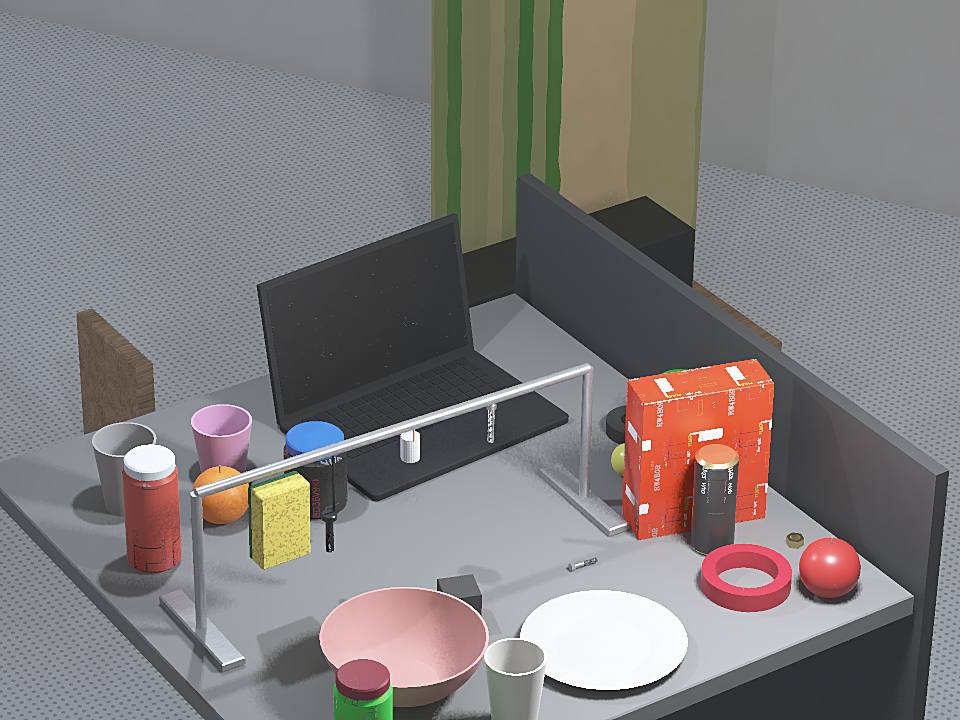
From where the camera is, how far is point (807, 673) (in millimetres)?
4231

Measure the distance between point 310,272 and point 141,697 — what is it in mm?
1301

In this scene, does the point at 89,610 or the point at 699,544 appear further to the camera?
the point at 89,610

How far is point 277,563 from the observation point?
3.86m

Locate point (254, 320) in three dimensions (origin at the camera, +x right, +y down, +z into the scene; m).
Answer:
(-0.430, -0.075, 6.313)

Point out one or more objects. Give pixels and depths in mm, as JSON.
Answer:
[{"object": "box", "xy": [686, 427], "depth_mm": 3993}, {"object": "sponge", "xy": [279, 520], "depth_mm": 3828}]

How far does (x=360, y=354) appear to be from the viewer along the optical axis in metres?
4.31

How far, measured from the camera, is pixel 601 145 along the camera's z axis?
19.903 feet

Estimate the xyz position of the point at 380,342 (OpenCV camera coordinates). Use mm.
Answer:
(-130, -23, 4321)

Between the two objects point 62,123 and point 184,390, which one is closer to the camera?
point 184,390

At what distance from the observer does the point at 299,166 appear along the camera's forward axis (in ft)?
22.46

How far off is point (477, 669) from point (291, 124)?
3.31 m

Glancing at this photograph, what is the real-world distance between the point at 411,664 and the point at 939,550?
0.65 meters

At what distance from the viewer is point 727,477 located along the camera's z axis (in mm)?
3970

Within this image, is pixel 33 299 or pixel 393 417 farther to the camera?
pixel 33 299

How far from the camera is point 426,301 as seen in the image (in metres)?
4.35

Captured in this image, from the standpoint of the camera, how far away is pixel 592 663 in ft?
12.59

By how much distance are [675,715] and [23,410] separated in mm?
1891
